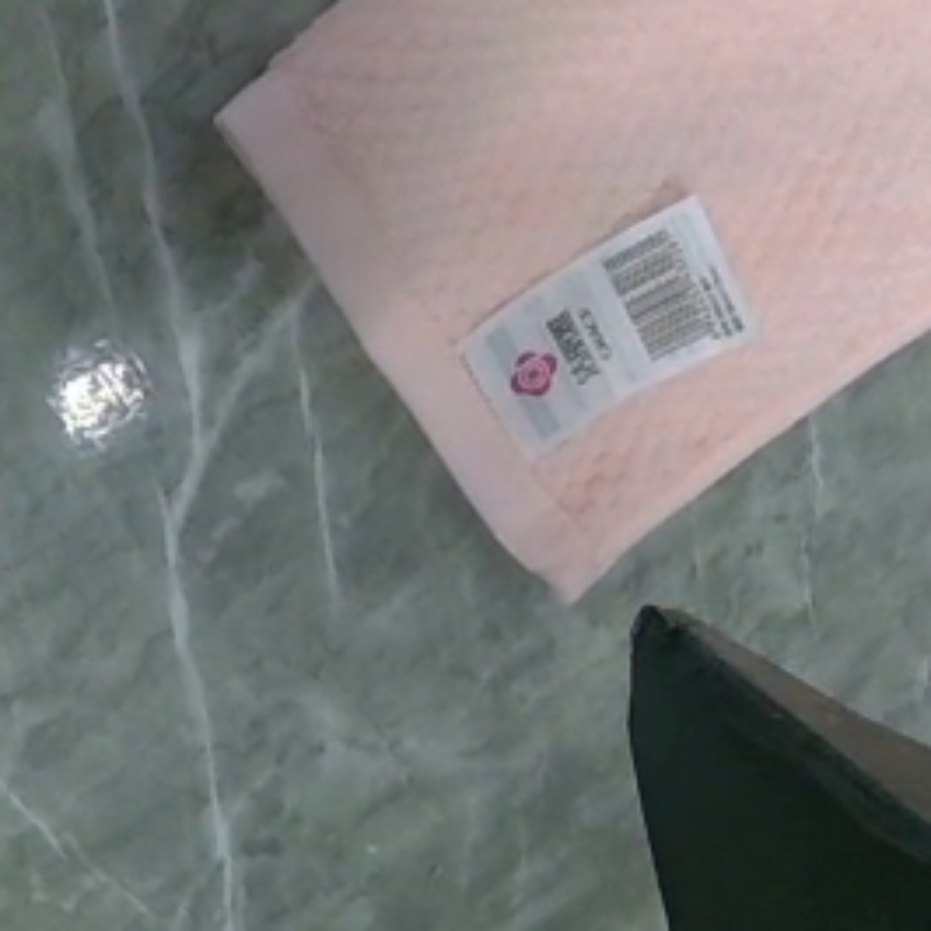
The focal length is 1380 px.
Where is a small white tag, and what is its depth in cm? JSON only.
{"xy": [652, 302], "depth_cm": 25.6}
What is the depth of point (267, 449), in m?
0.25
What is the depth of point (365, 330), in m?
0.24
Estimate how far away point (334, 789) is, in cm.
28.2
